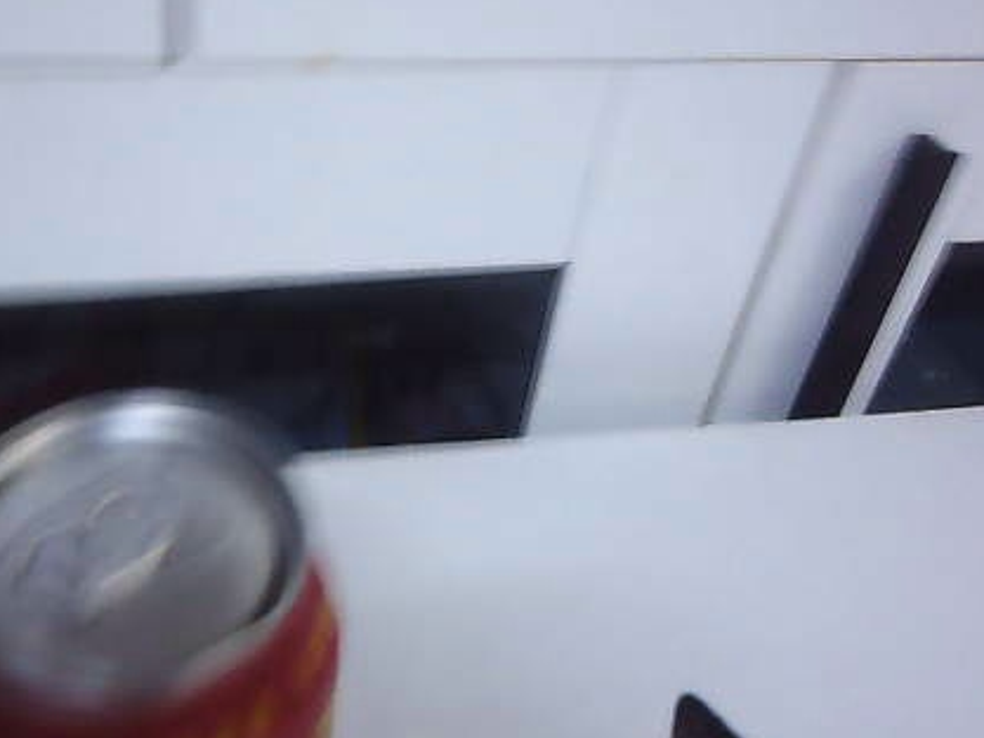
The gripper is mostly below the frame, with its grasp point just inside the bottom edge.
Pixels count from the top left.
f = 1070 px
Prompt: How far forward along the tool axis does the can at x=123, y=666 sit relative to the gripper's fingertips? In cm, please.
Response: 3.0 cm

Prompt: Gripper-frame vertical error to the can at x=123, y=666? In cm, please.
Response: 2.8 cm down

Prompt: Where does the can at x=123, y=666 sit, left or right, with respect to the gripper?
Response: left

